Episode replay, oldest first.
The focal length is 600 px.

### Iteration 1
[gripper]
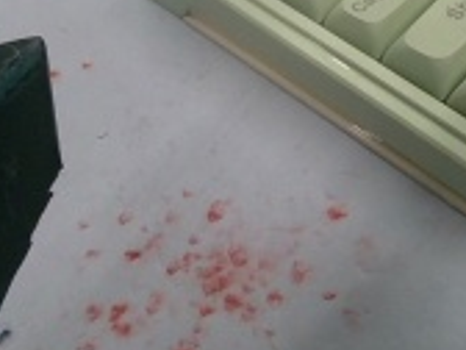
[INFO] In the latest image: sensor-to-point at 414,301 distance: 14.0 centimeters
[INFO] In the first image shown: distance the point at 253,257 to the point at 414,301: 4.0 centimeters

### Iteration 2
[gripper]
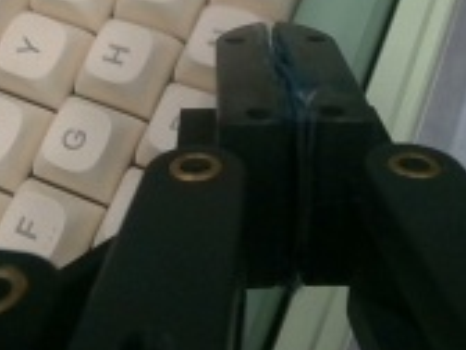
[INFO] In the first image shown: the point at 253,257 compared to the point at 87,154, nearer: The point at 253,257
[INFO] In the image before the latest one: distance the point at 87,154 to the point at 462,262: 11.0 centimeters

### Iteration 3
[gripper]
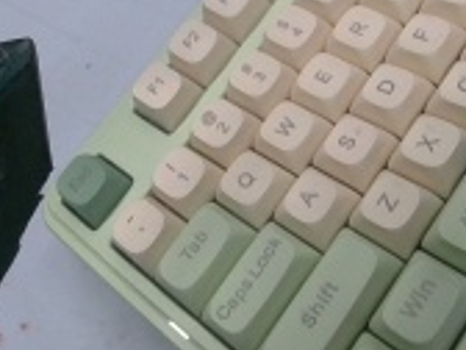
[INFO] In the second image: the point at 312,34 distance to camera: 10.0 centimeters
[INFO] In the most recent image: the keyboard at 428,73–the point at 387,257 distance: 5.3 centimeters
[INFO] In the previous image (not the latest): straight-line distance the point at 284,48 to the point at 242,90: 1.4 centimeters
